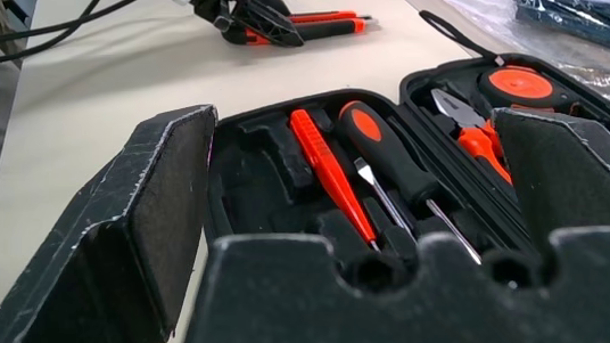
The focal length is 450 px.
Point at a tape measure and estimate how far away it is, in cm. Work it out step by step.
Position in the image: (509, 86)
Edges: (479, 84), (571, 92)
Span in the image = sqrt((571 - 479)**2 + (92 - 84)**2) = 92 px
True span ~ 6.7 cm
Depth = focal length * true span / span in the image = 450 * 6.7 / 92 = 32.8 cm
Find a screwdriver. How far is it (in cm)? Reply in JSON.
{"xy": [380, 146], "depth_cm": 28.4}
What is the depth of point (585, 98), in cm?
33.6
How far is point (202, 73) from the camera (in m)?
0.38
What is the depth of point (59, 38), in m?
0.40
